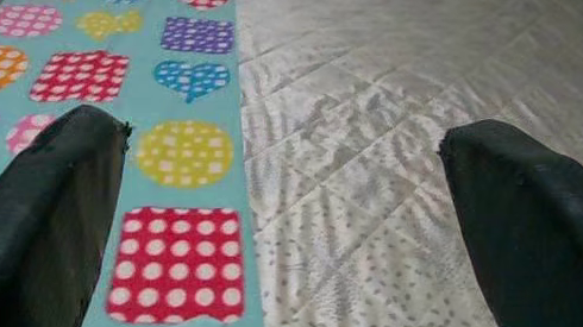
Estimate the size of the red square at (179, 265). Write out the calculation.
True span ≈ 13.1 cm
Endpoints: (116, 265), (242, 265)
Span in pixels = 242 − 116 = 126 px
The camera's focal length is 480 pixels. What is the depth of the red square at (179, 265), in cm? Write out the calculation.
Distance = focal length × true span ÷ span in pixels = 480 × 13.1 ÷ 126 = 49.9 cm
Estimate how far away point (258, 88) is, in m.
0.793
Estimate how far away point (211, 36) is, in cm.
91.7
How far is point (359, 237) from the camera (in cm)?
56.4
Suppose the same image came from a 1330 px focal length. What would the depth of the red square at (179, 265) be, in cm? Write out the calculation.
Distance = focal length × true span ÷ span in pixels = 1330 × 13.1 ÷ 126 = 138.3 cm
